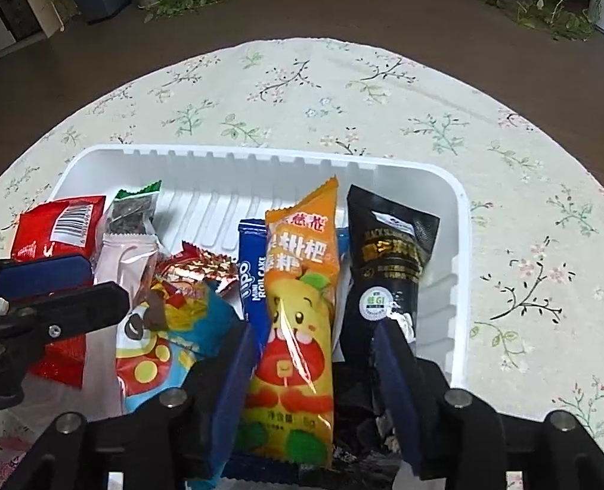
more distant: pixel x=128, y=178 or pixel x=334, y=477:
pixel x=128, y=178
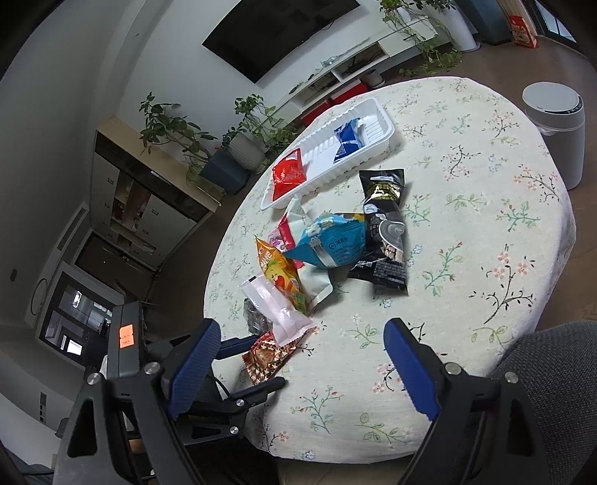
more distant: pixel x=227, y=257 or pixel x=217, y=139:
pixel x=217, y=139
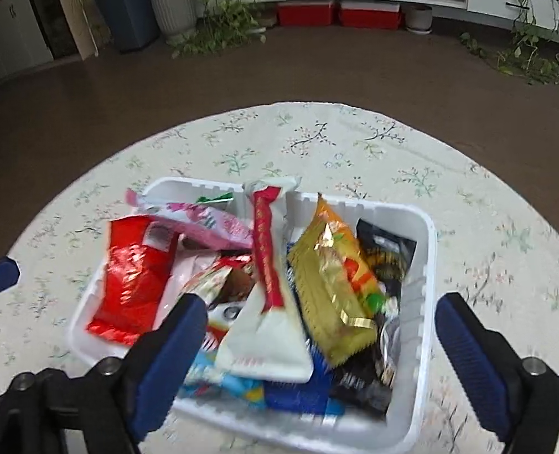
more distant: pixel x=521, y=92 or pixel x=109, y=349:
pixel x=521, y=92
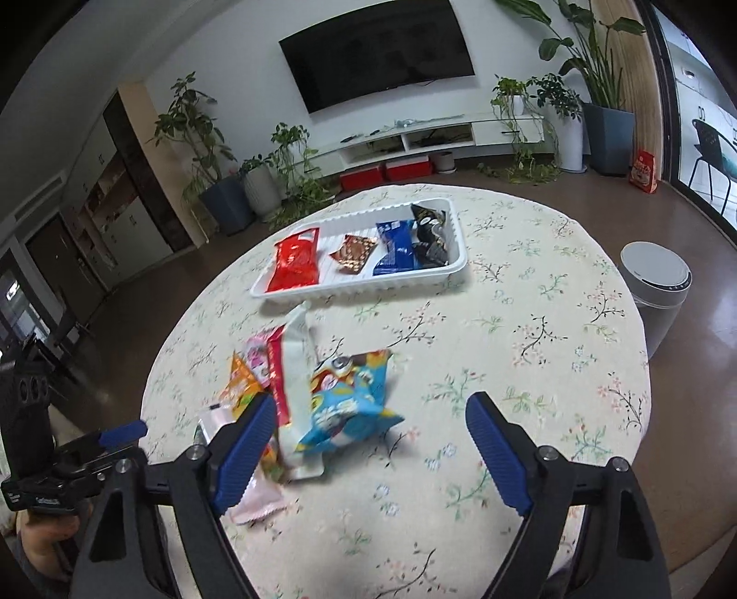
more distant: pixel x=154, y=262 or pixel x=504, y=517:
pixel x=154, y=262
